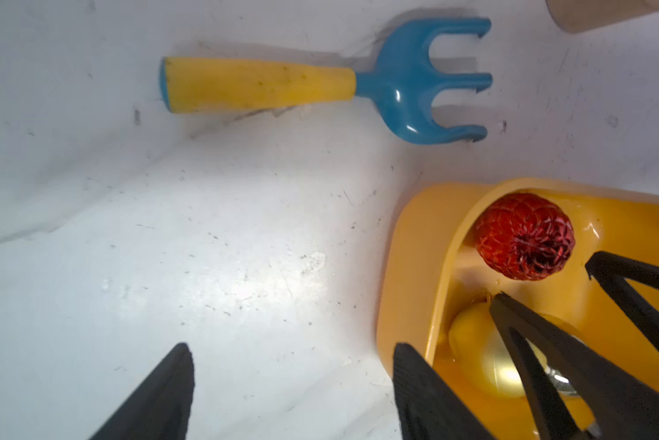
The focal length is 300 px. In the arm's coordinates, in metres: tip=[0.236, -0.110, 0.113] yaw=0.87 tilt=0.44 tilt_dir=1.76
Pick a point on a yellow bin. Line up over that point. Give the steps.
Yellow bin: at (439, 277)
Going straight down, the gripper lands at: (254, 255)
Error right in the picture: about 0.085 m
Error up in the picture: about 0.001 m
Picture right, in the arm's axes = (cos(yaw), sin(yaw)) = (cos(0.87), sin(0.87)) = (0.645, 0.764)
Picture up, in the arm's axes = (-sin(yaw), cos(yaw)) = (-0.764, 0.645)
Move = error right * picture right + error up * picture up = 0.085 * (0.645, 0.764) + 0.001 * (-0.764, 0.645) = (0.054, 0.066) m
Target = tip + move = (0.236, -0.110) + (0.054, 0.066) = (0.290, -0.044) m
Distance to move = sqrt(0.054^2 + 0.066^2) = 0.085 m
Lined up before moving (within 0.02 m)? 0.085 >= 0.02, so no
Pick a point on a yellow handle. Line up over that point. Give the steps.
Yellow handle: at (205, 84)
Going straight down, the gripper lands at: (254, 255)
Error right in the picture: about -0.026 m
Error up in the picture: about 0.092 m
Picture right, in the arm's axes = (cos(yaw), sin(yaw)) = (cos(0.87), sin(0.87)) = (0.645, 0.764)
Picture up, in the arm's axes = (-sin(yaw), cos(yaw)) = (-0.764, 0.645)
Move = error right * picture right + error up * picture up = -0.026 * (0.645, 0.764) + 0.092 * (-0.764, 0.645) = (-0.087, 0.039) m
Target = tip + move = (0.236, -0.110) + (-0.087, 0.039) = (0.149, -0.071) m
Distance to move = sqrt((-0.087)^2 + 0.039^2) = 0.095 m
Lined up before moving (within 0.02 m)? 0.095 >= 0.02, so no
